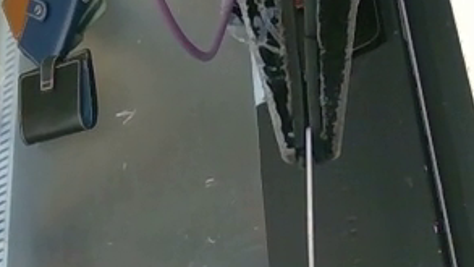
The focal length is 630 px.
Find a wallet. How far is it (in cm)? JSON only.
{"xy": [57, 93], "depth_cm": 61.8}
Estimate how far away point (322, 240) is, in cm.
42.7
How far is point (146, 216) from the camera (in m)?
0.536
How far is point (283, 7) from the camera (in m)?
0.105
